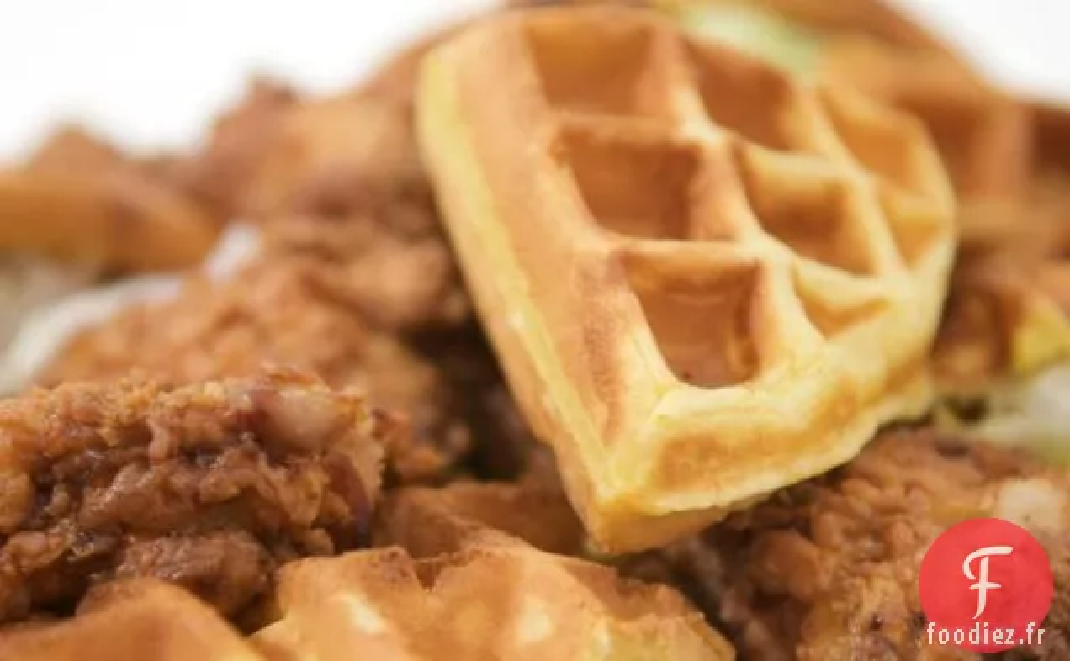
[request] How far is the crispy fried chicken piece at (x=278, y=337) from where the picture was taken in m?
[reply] Measured from the camera, the crispy fried chicken piece at (x=278, y=337) is 0.349 m away.
